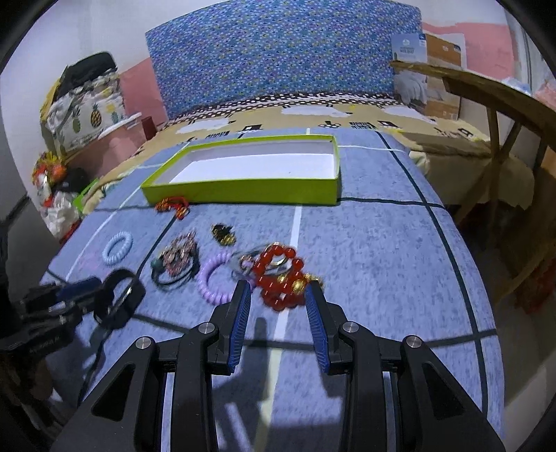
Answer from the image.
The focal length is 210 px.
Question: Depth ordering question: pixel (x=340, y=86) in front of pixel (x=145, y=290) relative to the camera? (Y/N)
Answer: N

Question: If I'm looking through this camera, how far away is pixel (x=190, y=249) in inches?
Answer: 7.7 inches

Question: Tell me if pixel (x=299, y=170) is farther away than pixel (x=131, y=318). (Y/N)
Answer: Y

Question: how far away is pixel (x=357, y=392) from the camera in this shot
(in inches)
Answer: 1.8 inches

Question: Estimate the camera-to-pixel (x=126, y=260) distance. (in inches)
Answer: 8.1 inches

